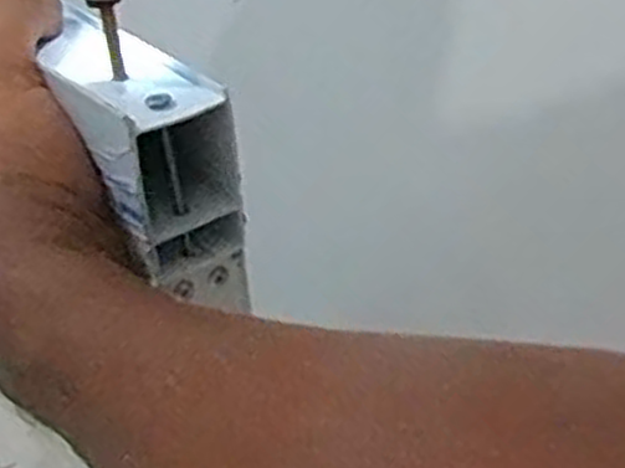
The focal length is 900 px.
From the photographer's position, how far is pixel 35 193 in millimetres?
282

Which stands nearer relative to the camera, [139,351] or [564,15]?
[139,351]

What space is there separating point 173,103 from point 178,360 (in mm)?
93

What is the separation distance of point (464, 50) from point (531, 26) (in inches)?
2.70

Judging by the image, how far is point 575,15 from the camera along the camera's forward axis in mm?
773

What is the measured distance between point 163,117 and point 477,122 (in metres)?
0.605

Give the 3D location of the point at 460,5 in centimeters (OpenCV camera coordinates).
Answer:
(13.9, -21.6, 83.0)

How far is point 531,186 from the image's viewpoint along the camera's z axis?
2.675 ft

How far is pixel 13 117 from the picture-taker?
0.294 meters

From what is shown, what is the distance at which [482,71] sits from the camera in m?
0.830

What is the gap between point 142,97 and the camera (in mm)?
289

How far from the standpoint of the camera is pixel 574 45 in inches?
30.58

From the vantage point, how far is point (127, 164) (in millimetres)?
274

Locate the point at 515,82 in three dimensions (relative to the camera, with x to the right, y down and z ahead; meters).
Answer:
(0.188, -0.140, 0.816)

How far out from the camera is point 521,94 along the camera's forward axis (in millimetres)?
814

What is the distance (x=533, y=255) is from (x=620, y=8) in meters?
0.231

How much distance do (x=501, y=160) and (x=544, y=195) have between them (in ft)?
0.178

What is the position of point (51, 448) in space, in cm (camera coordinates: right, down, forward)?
(-32.2, 26.5, 118.5)

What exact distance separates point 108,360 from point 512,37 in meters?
0.663

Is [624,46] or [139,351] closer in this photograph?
[139,351]
